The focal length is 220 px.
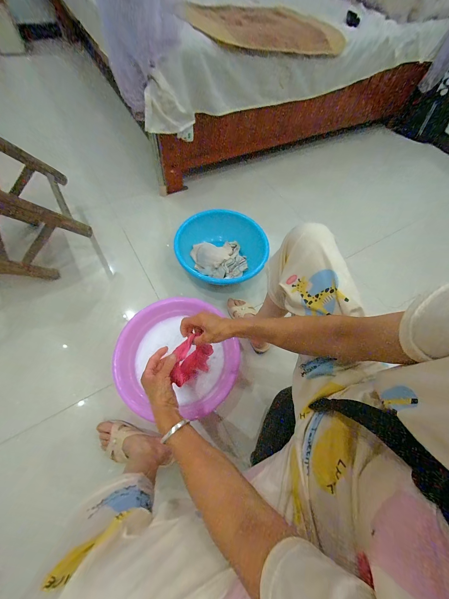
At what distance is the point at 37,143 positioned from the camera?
821 mm

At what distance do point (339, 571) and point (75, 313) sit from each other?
0.960 m

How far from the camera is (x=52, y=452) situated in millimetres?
642

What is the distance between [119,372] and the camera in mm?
593

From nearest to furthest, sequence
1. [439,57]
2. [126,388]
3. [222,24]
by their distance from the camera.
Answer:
[126,388] < [222,24] < [439,57]

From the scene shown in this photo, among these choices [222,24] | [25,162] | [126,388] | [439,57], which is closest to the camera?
[126,388]

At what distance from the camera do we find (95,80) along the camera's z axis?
777 mm

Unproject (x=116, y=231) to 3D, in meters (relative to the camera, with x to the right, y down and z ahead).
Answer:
(-0.454, -0.285, 0.909)

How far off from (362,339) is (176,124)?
934 millimetres

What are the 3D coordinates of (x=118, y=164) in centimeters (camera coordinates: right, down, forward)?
(-48.1, -61.3, 97.7)

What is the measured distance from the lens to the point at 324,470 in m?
0.281

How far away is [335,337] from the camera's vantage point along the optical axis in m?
0.356

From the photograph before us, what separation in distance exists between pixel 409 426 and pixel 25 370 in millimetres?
1019

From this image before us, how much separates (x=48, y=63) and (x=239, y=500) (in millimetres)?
1273

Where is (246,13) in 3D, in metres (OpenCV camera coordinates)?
(0.090, -1.194, 0.901)

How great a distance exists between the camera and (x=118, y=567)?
229mm

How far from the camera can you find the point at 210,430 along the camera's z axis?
2.140 feet

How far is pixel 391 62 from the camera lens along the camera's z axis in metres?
1.222

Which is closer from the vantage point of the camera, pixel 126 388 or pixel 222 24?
pixel 126 388

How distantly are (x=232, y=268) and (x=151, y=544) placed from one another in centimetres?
74.7

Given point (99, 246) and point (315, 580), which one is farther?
point (99, 246)

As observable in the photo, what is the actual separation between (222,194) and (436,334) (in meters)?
1.221

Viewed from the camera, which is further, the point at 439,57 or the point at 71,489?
the point at 439,57
